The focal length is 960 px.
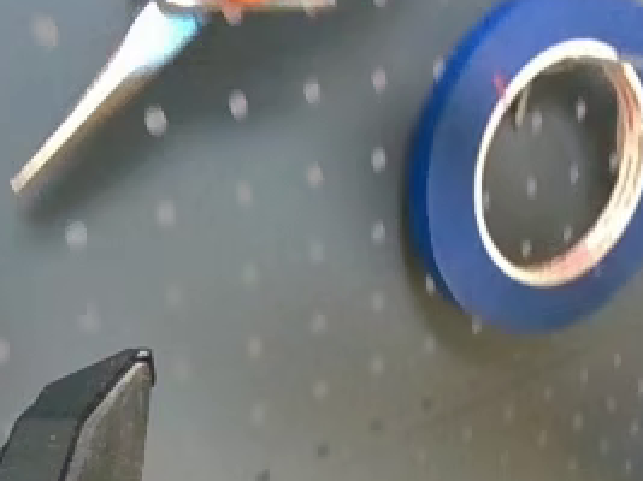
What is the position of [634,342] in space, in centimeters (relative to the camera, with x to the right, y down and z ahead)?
(14.3, 4.6, 42.3)

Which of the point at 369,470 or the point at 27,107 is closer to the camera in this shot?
the point at 27,107

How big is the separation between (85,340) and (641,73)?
21.5 cm

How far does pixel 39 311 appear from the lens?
233 millimetres

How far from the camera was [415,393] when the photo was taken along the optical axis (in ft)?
1.101

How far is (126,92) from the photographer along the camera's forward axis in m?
0.230

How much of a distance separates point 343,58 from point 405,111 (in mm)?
31

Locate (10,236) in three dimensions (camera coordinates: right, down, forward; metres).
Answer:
(-0.070, 0.000, 0.222)

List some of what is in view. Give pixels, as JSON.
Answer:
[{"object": "blue tape ring", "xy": [552, 150]}]

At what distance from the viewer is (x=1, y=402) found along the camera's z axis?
23.3cm

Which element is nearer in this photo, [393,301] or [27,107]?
[27,107]

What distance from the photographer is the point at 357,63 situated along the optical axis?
273 millimetres

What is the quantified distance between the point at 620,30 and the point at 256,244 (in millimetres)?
150

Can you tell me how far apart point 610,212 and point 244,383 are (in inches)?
6.54

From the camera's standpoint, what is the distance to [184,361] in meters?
0.266

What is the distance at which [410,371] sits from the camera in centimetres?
33.0

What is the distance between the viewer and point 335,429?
316 mm
